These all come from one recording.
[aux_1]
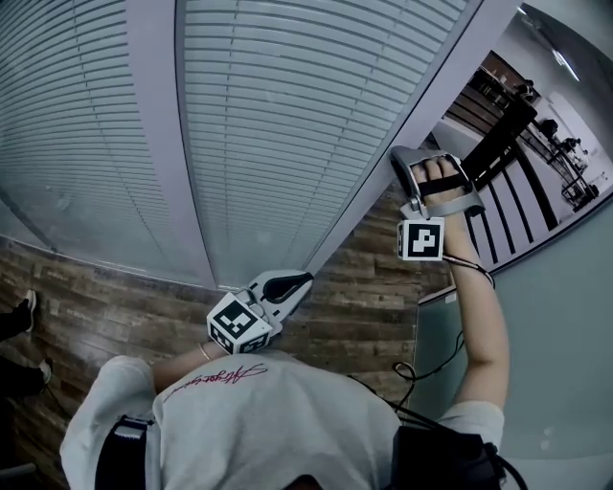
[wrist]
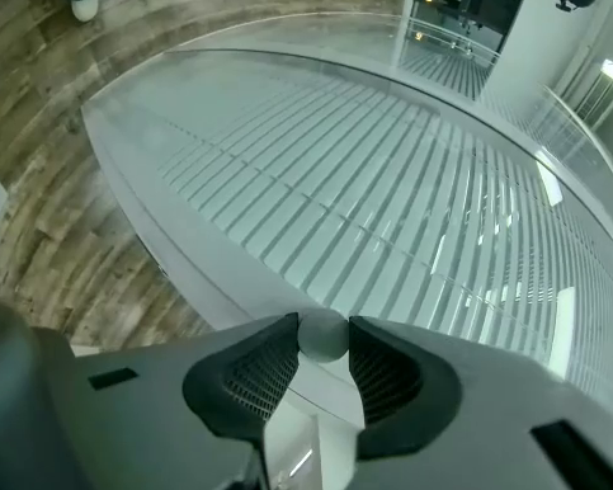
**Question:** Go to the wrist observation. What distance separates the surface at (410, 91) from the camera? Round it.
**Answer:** ~26 centimetres

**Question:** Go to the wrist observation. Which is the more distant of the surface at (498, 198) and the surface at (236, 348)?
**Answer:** The surface at (498, 198)

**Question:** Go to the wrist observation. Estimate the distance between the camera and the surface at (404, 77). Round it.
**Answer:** ~27 centimetres

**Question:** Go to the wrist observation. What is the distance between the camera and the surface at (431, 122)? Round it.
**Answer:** ~24 centimetres

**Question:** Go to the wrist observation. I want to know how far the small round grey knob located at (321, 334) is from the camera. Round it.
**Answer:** ~11 centimetres

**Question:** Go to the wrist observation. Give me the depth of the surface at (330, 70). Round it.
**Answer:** ~31 centimetres

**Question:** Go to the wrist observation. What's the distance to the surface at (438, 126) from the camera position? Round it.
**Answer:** ~23 centimetres

